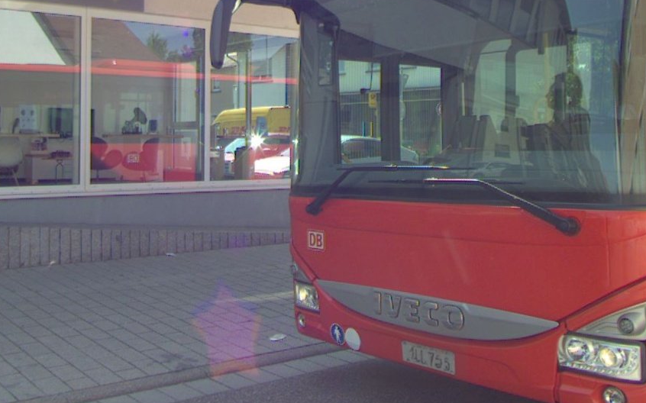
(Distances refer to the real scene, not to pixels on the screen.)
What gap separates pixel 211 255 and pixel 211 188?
199 cm

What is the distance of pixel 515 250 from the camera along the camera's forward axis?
3783 mm

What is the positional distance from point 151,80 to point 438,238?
12123 millimetres

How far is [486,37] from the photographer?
13.3 ft

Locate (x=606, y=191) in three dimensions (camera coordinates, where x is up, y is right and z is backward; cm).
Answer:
(5, 121, -351)

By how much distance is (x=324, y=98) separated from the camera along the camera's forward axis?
521 cm

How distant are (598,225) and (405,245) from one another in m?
1.05

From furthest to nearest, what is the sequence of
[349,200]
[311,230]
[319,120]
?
1. [319,120]
2. [311,230]
3. [349,200]

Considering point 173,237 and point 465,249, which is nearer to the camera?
point 465,249

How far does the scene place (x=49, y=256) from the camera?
8.25 metres

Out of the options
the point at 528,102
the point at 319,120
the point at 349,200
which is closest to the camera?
the point at 349,200

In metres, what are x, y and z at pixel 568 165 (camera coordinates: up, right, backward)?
(0.17, 1.12, -3.71)

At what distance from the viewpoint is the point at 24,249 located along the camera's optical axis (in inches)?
317

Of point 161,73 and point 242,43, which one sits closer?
point 242,43

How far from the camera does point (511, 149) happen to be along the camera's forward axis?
395 cm

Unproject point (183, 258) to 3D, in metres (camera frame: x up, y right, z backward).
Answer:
(-0.65, -1.67, -8.87)

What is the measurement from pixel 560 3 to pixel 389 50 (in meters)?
1.11

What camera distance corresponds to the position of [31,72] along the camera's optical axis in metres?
13.4

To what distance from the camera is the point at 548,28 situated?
12.5ft

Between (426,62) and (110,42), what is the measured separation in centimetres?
983

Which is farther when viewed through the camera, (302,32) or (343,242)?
(302,32)

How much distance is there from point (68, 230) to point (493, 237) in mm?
5866

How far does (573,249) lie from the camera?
363 centimetres
